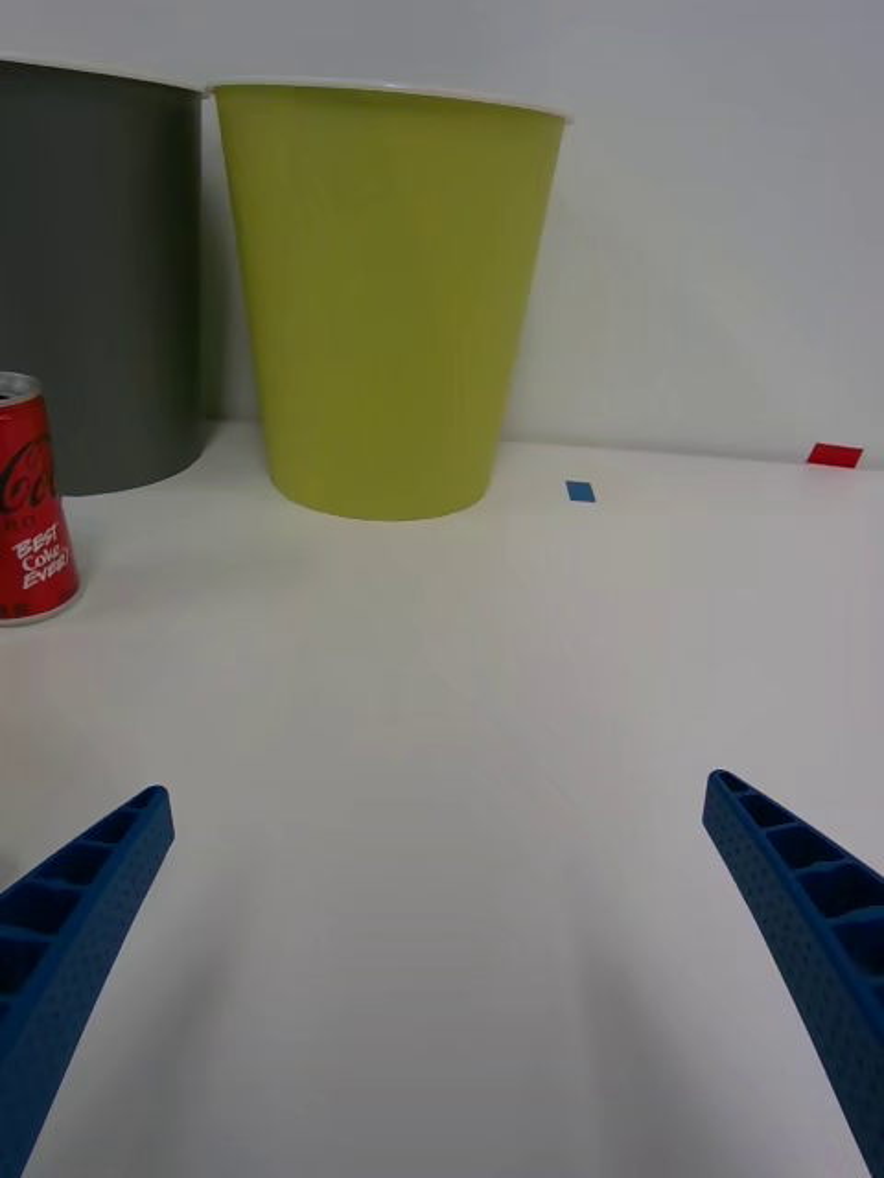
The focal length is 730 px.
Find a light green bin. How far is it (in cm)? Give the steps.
Position in the image: (387, 280)
Edge pixels: (338, 514), (391, 89)
Apparent size = √((391 - 338)² + (514 - 89)²) = 428 px
True size ≈ 22.7 cm
Distance from the camera = focal length · true size / apparent size = 730 · 22.7 / 428 = 38.7 cm
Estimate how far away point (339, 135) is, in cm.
33.5
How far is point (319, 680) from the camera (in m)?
0.316
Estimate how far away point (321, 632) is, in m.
0.348
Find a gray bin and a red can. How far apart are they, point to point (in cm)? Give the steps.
Gray bin: at (100, 207), depth ≈ 37.9 cm
Red can: at (37, 571), depth ≈ 32.4 cm
Difference across the image ≈ 19.5 cm
Depth difference = 37.9 - 32.4 = 5.5 cm
Total distance = √(difference across the image² + depth difference²) = √(19.5² + 5.5²) = 20.3 cm
